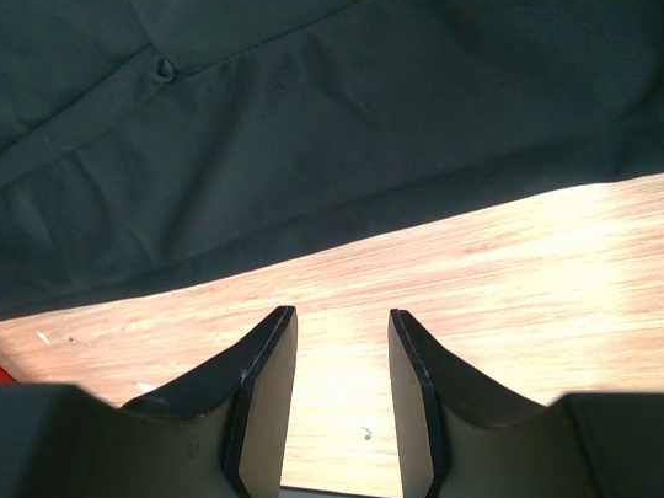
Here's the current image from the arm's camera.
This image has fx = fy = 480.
the black cloth located at (322, 112) z distance from camera = 0.206 m
nearest to cam (the surface at (556, 438)|the surface at (456, 12)) = The surface at (556, 438)
distance from camera to the surface at (260, 367) = 0.095 m
the surface at (55, 33) depth value = 0.242 m
Euclidean distance the surface at (260, 367) to the black cloth located at (322, 112) = 0.138 m
the surface at (379, 337) vs the surface at (411, 252) closest = The surface at (411, 252)
